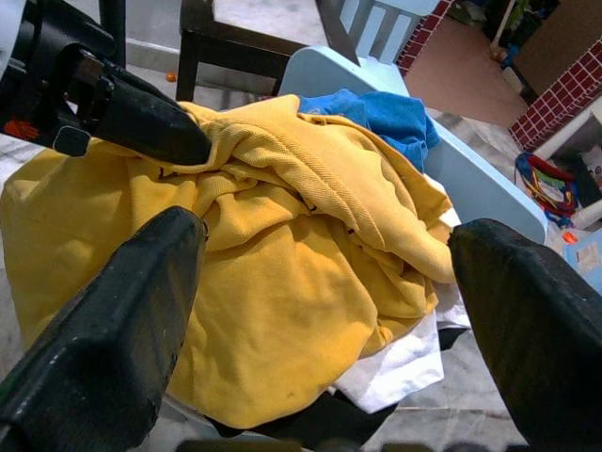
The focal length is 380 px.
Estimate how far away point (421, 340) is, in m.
0.287
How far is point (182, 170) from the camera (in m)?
0.207
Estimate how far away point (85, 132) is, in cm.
17.1
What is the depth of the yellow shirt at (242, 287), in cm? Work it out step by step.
Real size ≈ 14.9 cm
Edge pixels: (199, 164), (287, 415)
Apparent size = √((287 − 199)² + (415 − 164)²) = 266 px
Distance = focal length × real size / apparent size = 380 × 14.9 / 266 = 21.3 cm
